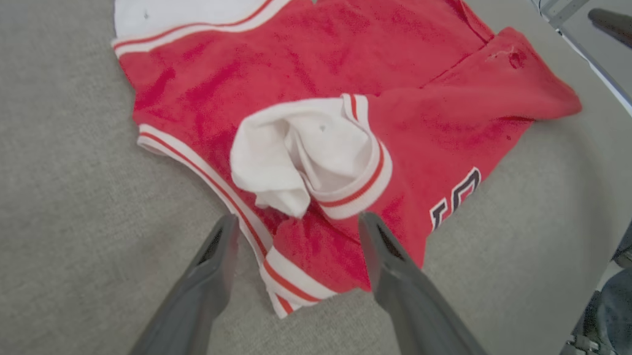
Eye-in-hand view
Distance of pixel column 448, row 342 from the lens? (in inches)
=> 2.5 inches
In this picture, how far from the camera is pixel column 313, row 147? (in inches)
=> 5.5 inches
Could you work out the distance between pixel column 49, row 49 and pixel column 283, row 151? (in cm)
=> 18.3 centimeters
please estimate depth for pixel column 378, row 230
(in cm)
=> 9.5 centimeters
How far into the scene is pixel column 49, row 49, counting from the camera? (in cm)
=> 18.7 centimeters
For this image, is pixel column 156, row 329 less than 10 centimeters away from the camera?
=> yes
